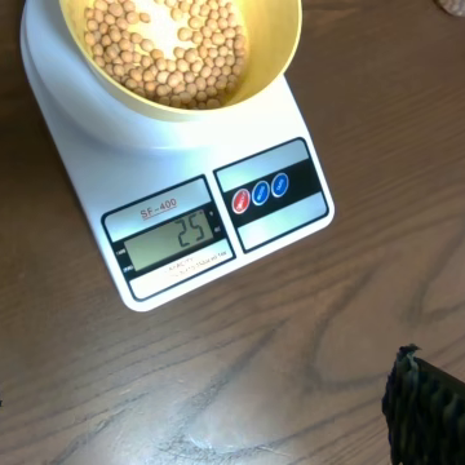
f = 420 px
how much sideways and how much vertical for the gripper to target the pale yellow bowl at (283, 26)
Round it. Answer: 2 inches to the right, 3 inches up.
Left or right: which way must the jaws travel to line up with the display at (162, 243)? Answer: Left.
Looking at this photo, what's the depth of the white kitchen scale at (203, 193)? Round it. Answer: Approx. 10 inches.
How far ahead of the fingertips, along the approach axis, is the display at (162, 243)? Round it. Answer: Approx. 6 inches.
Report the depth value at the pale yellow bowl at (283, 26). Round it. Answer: Approx. 9 inches.
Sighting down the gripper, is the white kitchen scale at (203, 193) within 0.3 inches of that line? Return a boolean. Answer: False
